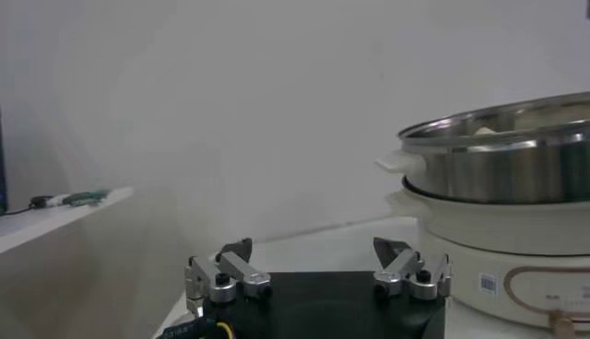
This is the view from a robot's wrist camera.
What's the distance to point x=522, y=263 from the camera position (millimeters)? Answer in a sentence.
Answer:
It's 304 mm away.
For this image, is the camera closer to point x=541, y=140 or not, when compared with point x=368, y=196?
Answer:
Yes.
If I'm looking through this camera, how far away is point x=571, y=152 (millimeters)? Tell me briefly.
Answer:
266 mm from the camera.
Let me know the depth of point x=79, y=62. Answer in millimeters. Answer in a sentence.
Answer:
It's 663 mm away.
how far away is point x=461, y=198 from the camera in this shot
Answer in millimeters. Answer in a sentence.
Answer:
The camera is 333 mm from point x=461, y=198.
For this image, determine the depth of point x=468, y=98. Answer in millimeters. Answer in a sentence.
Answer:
It's 666 mm away.
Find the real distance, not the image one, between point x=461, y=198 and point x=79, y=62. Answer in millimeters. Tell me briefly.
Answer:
790 mm or so.
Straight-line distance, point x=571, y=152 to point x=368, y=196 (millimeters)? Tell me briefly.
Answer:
Straight line: 455 mm.
